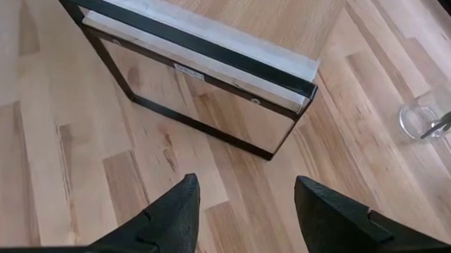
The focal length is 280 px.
Q: Which way, and how far, should the hand shift sideways to be centered on the vase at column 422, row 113?
A) 0.24 metres right B) 0.24 metres left
A: A)
Q: How far forward until the jaws are level with the vase?
A) 0.44 metres B) 0.25 metres
A: B)
